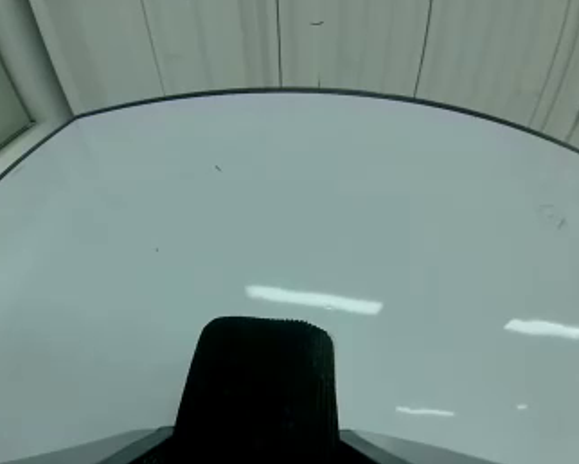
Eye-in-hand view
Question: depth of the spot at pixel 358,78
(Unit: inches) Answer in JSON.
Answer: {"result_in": 49.9}

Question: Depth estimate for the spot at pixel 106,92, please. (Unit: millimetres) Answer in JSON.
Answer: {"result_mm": 1321}

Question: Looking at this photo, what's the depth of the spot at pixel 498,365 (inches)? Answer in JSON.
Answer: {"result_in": 4.9}

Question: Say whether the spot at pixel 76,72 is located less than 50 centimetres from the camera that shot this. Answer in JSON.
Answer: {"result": false}

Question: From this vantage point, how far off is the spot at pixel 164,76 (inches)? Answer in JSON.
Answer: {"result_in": 51.5}

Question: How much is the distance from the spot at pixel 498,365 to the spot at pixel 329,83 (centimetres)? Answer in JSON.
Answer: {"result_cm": 140.9}

